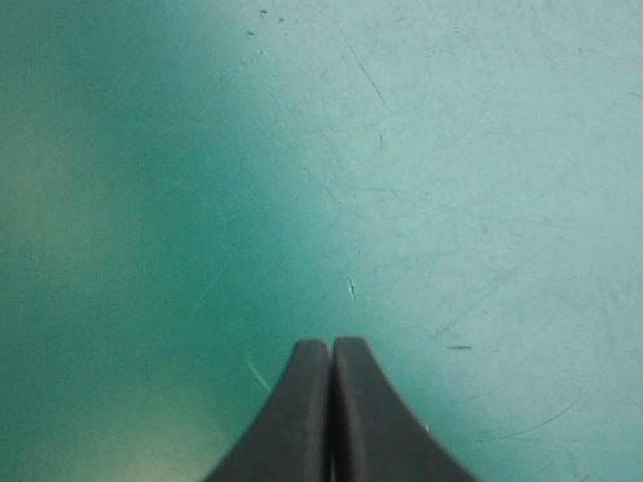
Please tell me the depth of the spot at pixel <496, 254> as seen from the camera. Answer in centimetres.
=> 26.0 centimetres.
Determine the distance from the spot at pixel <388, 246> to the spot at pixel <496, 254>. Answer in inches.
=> 1.7 inches.
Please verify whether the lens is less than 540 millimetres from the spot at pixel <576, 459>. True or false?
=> True.
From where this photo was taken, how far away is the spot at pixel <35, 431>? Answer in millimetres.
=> 269 millimetres.
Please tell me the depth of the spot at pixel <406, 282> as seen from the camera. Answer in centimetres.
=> 26.2 centimetres.
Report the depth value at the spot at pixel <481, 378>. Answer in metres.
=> 0.249 metres.
